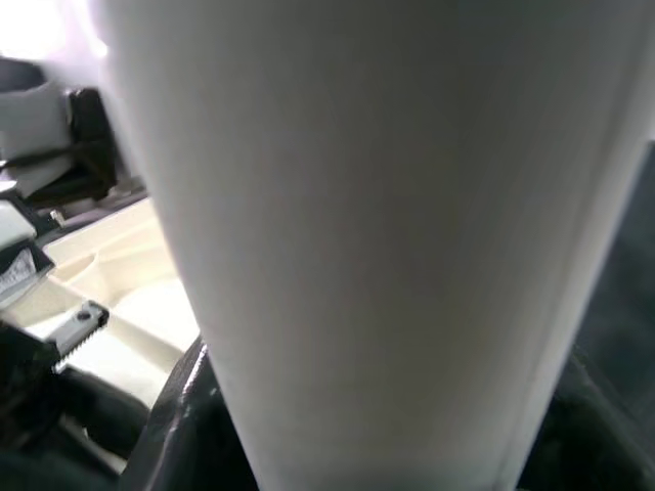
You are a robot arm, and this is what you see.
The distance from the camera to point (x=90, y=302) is 8.2 inches.
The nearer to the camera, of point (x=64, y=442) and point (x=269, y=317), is point (x=269, y=317).
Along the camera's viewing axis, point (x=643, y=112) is 1.8 inches out.
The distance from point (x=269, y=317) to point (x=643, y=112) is 1.9 inches.
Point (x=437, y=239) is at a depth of 1.8 inches.
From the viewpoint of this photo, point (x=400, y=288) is 1.9 inches away.
